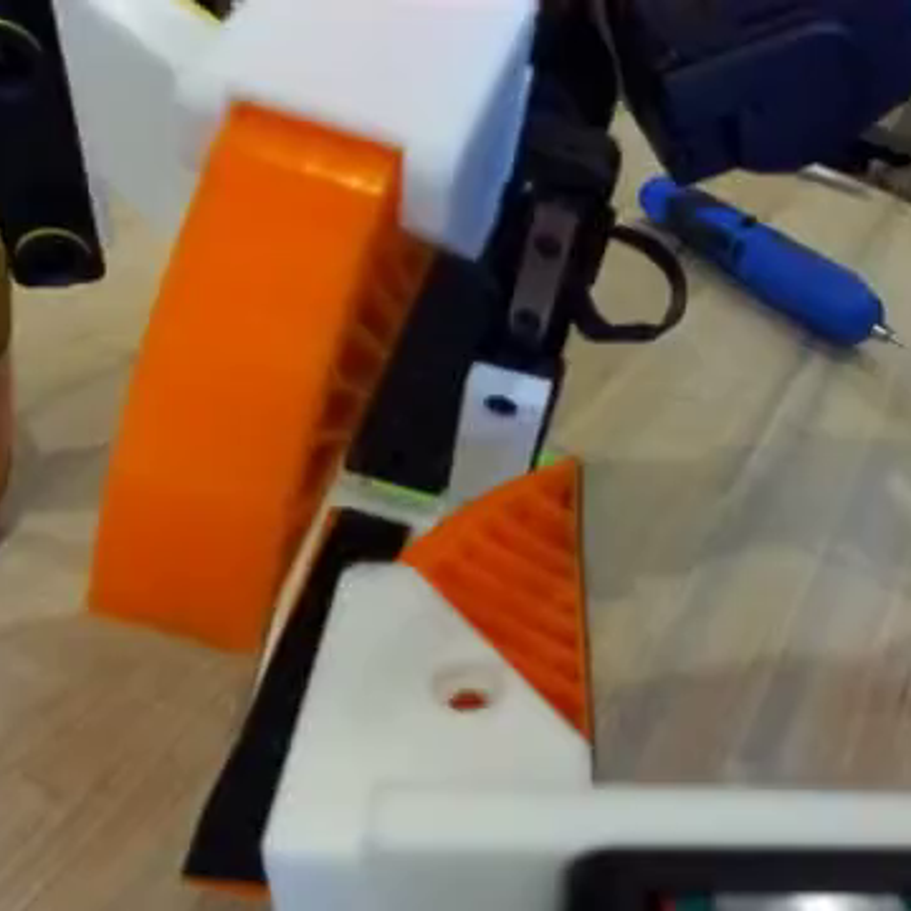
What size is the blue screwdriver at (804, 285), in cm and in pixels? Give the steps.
Actual span ≈ 21.4 cm
Edge pixels: (641, 193), (896, 338)
Span in the image = √((896 - 641)² + (338 - 193)²) = 293 px
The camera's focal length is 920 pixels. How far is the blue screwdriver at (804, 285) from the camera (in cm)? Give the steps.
Depth = focal length × actual span / span in the image = 920 × 21.4 / 293 = 67.2 cm
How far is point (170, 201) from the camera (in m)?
0.228
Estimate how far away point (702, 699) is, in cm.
36.0
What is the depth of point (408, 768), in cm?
13.8
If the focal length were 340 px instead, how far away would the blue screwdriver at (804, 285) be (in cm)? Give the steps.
Depth = focal length × actual span / span in the image = 340 × 21.4 / 293 = 24.8 cm
